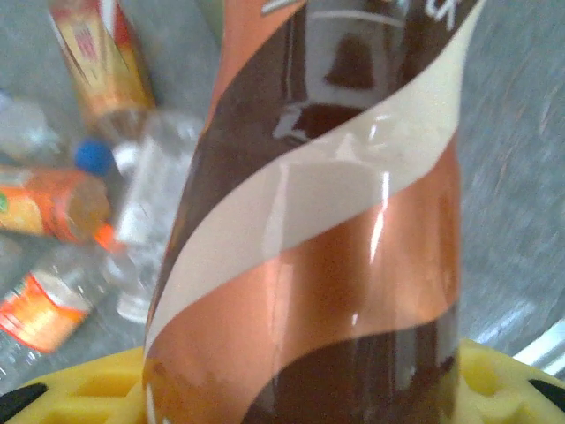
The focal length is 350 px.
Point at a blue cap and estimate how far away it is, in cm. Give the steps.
Position in the image: (93, 155)
Opposite edges: (88, 171), (101, 139)
Apparent span = sqrt((101 - 88)**2 + (171 - 139)**2) = 35 px
Physical span ~ 3.2 cm
Depth = focal length * physical span / apparent span = 350 * 3.2 / 35 = 32.0 cm
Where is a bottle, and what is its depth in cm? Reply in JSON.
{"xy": [305, 304], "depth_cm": 5.7}
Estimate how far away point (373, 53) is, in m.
0.065
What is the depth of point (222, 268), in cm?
6.1
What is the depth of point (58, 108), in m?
0.372
